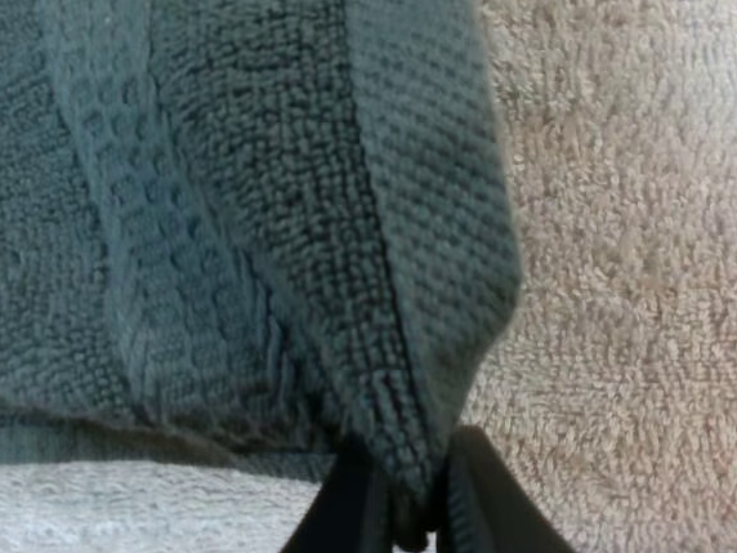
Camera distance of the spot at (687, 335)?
16.5 centimetres
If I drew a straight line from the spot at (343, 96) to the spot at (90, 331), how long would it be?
6.3 centimetres
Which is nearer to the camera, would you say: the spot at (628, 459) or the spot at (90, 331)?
the spot at (90, 331)
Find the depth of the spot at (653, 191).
15.9 centimetres
